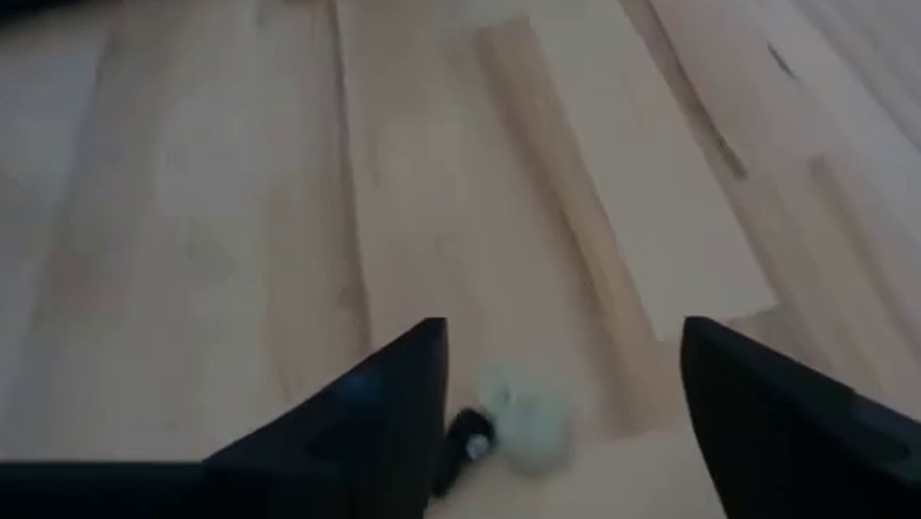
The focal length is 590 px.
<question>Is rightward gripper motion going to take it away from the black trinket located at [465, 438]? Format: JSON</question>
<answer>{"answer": true}</answer>
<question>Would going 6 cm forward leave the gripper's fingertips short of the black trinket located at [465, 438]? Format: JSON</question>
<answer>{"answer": false}</answer>
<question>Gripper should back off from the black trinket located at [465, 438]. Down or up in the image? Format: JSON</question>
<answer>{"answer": "up"}</answer>
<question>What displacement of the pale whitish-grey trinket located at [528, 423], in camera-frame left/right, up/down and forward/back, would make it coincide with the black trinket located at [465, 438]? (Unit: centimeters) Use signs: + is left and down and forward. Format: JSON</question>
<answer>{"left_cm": 1.8, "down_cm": 0.6, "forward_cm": 0.6}</answer>
